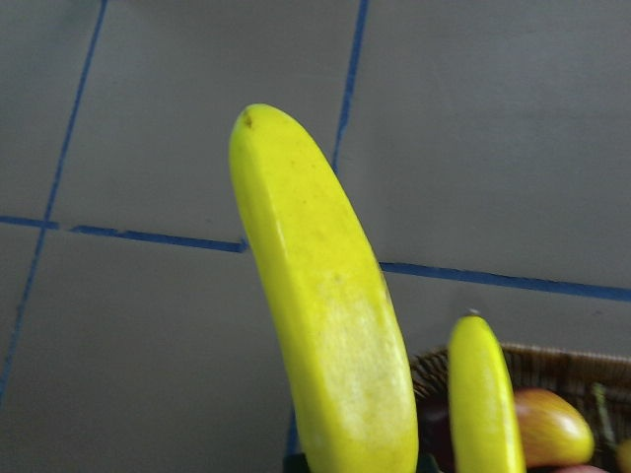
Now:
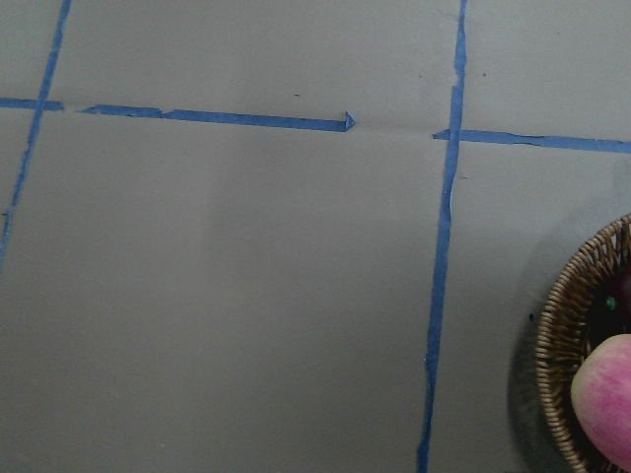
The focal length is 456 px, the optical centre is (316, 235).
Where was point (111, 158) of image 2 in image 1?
[87, 270]
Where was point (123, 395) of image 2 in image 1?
out of view
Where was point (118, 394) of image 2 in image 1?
out of view
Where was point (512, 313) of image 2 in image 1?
hidden
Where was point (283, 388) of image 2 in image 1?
out of view
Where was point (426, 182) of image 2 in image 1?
hidden
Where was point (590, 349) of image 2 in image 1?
out of view
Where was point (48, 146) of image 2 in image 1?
[47, 258]
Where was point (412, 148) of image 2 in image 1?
hidden
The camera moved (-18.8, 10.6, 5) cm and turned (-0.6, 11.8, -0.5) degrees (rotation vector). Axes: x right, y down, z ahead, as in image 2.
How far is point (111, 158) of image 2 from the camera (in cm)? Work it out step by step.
Match in image 1: (87, 270)
Lens distortion: small
Without the rotation = (87, 270) rotated by (0.6, -11.8, 0.5) degrees = (-46, 267)
Shift in x = -46 - 111 = -157 px
Pixels from centre = -46 - 316 = -362 px
Depth = (focal length * move right - pixels from centre * move ahead) / shift = (456 * (-18.8) - (-362) * 5) / (-157) = (-8572.8 - (-1810)) / (-157) = -6762.8 / (-157) = 43.1 cm
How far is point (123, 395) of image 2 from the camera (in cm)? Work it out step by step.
Match in image 1: out of view, so can't triangulate
Estimated depth ≈ 38.3 cm
